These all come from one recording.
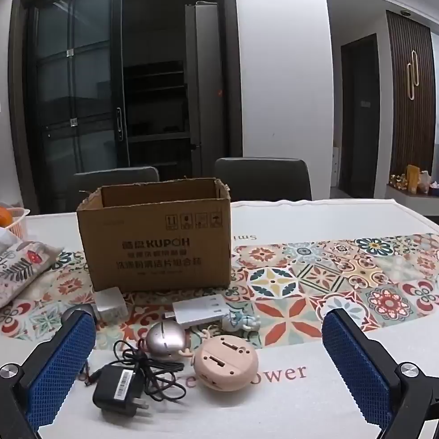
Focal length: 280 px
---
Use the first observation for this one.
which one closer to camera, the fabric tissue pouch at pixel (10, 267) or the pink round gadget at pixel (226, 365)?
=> pink round gadget
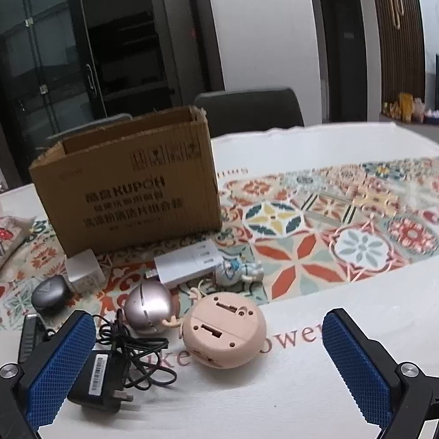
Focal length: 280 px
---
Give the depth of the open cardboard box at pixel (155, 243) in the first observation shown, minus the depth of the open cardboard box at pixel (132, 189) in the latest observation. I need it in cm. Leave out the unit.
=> 8.0
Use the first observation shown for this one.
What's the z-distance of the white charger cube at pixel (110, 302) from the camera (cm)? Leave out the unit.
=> 38.2
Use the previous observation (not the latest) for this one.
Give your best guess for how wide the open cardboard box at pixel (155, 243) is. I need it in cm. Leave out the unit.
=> 22.9
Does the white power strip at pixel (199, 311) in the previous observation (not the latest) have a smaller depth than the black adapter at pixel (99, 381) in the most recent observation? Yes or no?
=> no
